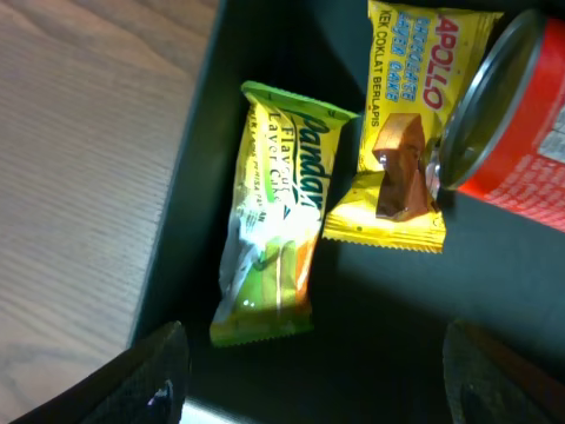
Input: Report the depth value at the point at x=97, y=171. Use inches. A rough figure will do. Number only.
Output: 9
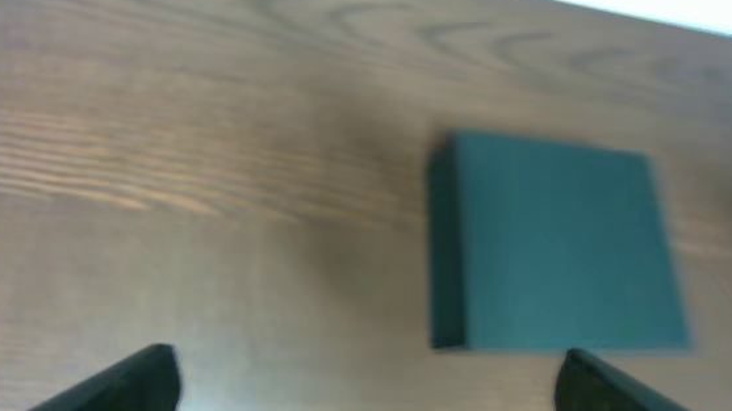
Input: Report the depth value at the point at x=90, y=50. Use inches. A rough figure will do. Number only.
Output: 16
